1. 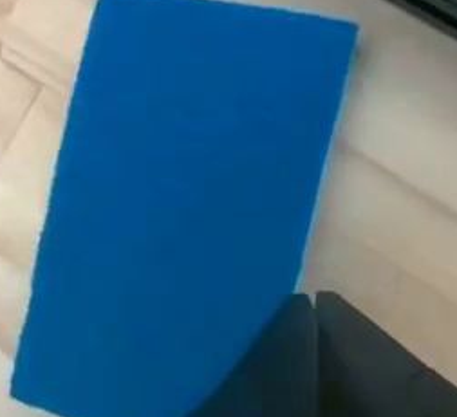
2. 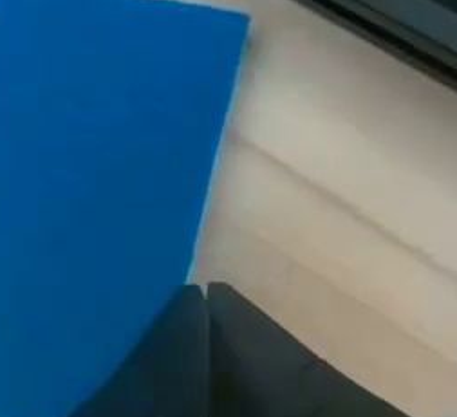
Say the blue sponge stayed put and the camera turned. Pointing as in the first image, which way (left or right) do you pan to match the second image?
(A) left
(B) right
B
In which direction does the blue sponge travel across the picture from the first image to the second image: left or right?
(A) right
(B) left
B
